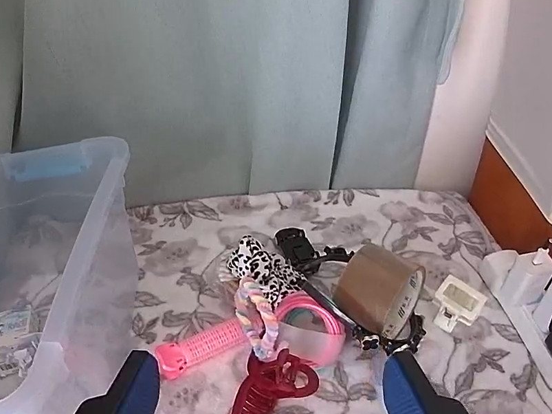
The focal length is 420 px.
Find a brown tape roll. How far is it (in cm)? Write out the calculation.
Position in the image: (377, 288)
Opposite edges: (361, 328), (397, 256)
Size in the image = sqrt((397 - 361)**2 + (328 - 256)**2) = 80 px
Physical size ~ 6.9 cm
Distance = focal length * physical size / size in the image = 420 * 6.9 / 80 = 36.2 cm
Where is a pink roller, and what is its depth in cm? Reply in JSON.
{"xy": [202, 344], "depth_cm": 37.1}
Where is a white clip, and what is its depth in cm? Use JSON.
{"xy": [458, 302], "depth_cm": 39.1}
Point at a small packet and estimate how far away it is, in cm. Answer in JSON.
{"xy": [11, 338], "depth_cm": 36.9}
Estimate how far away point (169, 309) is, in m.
0.43
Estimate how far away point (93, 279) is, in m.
0.29
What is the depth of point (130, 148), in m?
0.47
